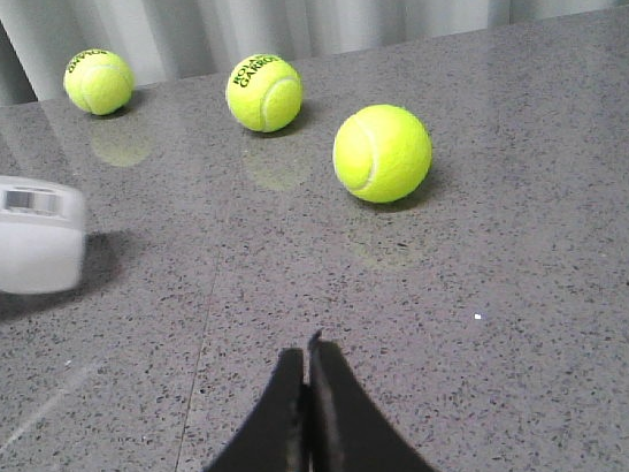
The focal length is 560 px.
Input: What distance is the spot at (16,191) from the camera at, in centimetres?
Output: The camera is 33.0 centimetres from the spot at (16,191).
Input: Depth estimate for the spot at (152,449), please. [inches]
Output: I'd estimate 10.7 inches.
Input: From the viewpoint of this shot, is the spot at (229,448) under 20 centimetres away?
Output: Yes
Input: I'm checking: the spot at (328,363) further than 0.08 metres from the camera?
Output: Yes
